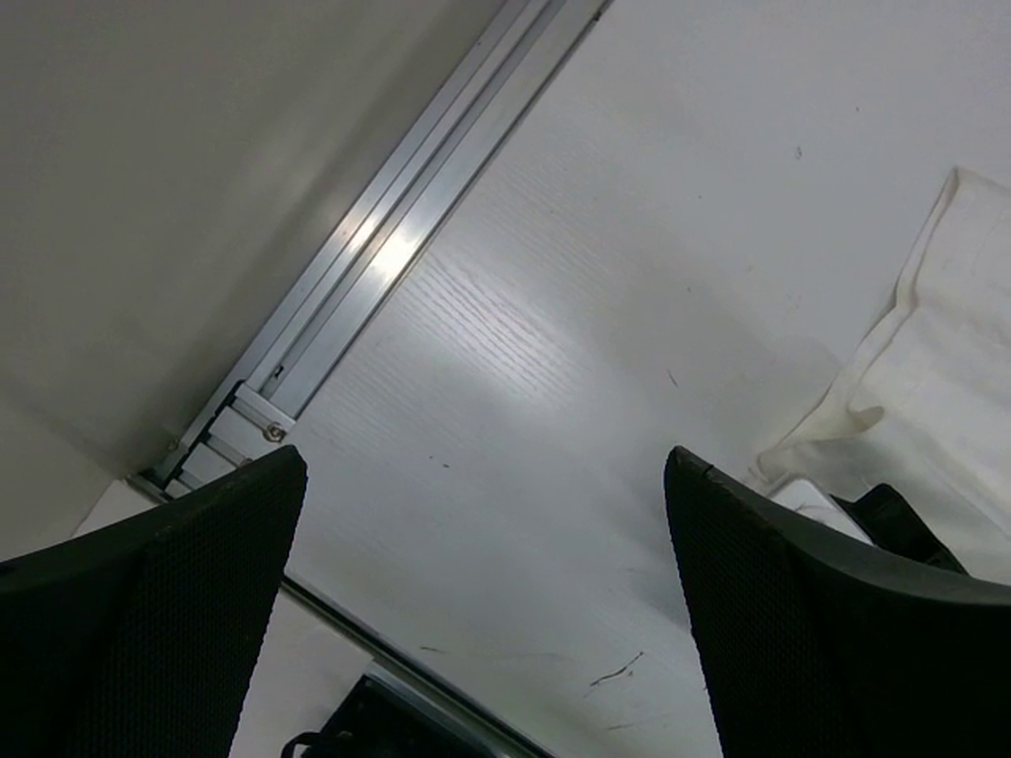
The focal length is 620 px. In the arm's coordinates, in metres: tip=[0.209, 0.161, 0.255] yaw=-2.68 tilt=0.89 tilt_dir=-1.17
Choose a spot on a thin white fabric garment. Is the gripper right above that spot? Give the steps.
Thin white fabric garment: pixel (913, 417)
Spot straight below the gripper: (470, 413)
Error right in the image ≈ 0.299 m
Error up in the image ≈ -0.001 m
Image right, in the arm's axes = (cos(yaw), sin(yaw)) = (cos(-2.68), sin(-2.68)) = (-0.895, -0.445)
Image up, in the arm's axes = (-sin(yaw), cos(yaw)) = (0.445, -0.895)
Move = error right × image right + error up × image up = 0.299 × (-0.895, -0.445) + (-0.001) × (0.445, -0.895) = (-0.268, -0.132) m
New position = tip + move = (0.209, 0.161) + (-0.268, -0.132) = (-0.059, 0.029) m
Length of the move = √((-0.268)² + (-0.132)²) = 0.299 m
Lined up (within 0.02 m)? 0.299 ≥ 0.02, so no
